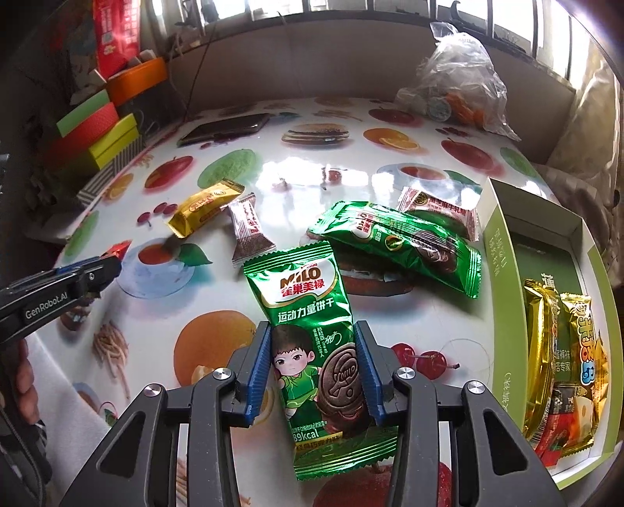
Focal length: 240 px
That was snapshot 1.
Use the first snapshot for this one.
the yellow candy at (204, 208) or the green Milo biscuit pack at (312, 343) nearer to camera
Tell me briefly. That's the green Milo biscuit pack.
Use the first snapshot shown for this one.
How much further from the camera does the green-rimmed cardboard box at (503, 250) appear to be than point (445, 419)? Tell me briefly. About 64 millimetres.
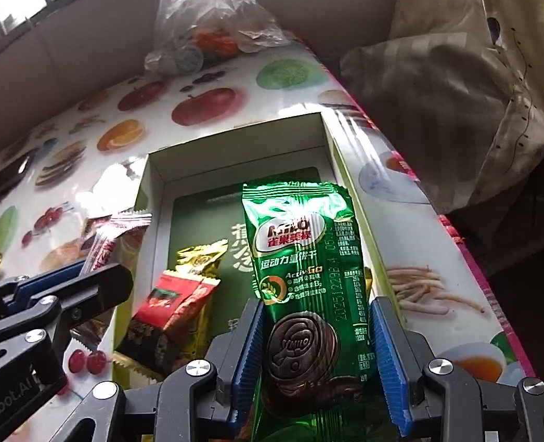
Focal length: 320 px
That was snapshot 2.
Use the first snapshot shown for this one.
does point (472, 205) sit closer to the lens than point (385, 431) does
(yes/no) No
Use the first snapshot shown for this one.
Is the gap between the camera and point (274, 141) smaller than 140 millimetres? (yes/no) No
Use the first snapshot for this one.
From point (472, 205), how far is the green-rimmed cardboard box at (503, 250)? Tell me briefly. I get 86 millimetres.
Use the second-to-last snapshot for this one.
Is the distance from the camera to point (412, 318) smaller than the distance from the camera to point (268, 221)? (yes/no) Yes
